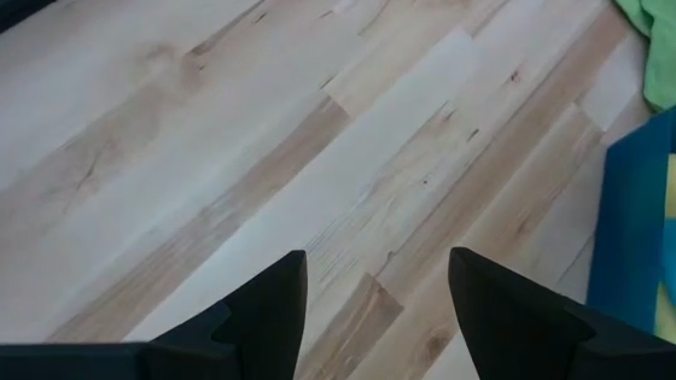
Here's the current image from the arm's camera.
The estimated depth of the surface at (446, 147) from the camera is 0.337 meters.
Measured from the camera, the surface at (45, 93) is 0.285 meters away.
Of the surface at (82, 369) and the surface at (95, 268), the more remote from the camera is the surface at (95, 268).
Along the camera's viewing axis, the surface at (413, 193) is 0.321 meters out.
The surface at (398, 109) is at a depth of 0.337 meters.
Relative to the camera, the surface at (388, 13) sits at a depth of 0.359 meters.
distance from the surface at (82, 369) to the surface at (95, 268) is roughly 0.272 meters
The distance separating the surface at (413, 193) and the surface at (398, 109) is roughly 0.075 meters.
